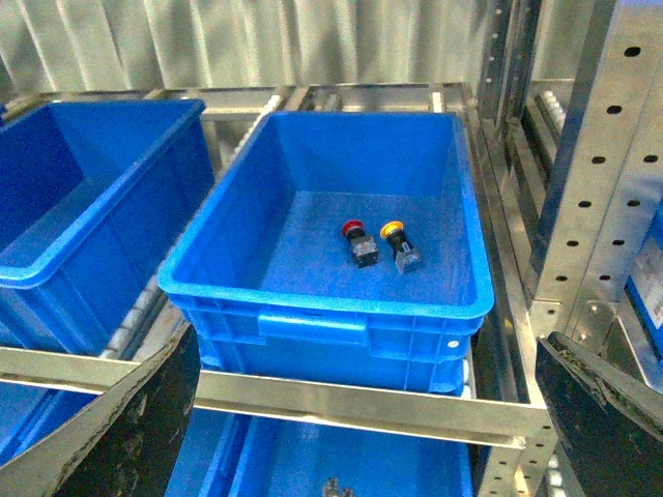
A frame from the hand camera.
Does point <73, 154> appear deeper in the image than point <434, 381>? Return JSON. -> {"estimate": true}
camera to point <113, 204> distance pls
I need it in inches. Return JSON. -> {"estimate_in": 21.5}
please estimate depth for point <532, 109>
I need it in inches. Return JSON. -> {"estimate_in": 38.4}
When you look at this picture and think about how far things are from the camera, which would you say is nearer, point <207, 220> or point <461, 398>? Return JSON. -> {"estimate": "point <461, 398>"}
